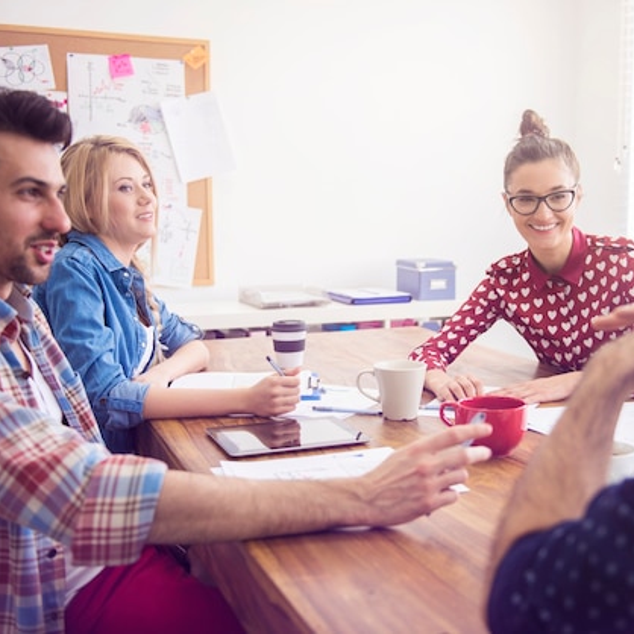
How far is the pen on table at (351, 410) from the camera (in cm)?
155.9
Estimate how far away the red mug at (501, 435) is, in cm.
127.3
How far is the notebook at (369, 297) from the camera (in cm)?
342.5
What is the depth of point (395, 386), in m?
1.487
